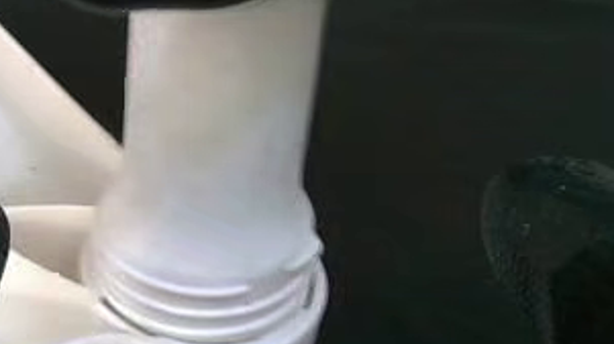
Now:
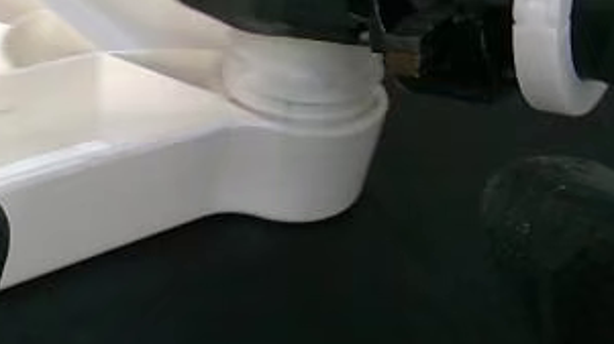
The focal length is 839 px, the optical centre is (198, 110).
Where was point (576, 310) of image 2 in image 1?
on the gripper
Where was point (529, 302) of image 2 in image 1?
on the gripper
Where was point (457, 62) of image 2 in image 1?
moved
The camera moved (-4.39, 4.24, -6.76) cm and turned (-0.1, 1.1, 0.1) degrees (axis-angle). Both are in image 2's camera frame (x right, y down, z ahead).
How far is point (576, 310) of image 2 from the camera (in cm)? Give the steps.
In image 1: it moves with the camera, so can't triangulate
Depth: about 8.1 cm
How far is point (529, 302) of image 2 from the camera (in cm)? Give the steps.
In image 1: it moves with the camera, so can't triangulate
Depth: about 9.1 cm
